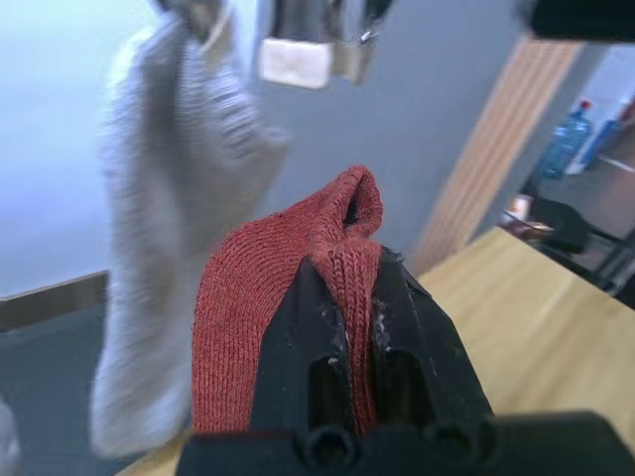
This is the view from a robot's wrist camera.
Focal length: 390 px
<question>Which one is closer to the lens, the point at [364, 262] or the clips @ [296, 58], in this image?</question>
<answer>The point at [364, 262]</answer>
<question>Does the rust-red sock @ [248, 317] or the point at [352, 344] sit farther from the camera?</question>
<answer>The rust-red sock @ [248, 317]</answer>
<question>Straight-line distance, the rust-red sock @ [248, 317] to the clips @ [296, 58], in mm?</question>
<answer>70 millimetres</answer>
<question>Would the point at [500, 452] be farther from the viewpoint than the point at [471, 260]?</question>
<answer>No</answer>
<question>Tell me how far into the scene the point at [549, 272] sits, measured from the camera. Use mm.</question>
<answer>406 millimetres</answer>
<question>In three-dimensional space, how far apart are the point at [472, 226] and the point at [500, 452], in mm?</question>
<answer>375 millimetres</answer>
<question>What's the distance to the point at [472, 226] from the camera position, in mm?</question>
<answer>395 millimetres</answer>
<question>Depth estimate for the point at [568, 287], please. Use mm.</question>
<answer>393 millimetres</answer>
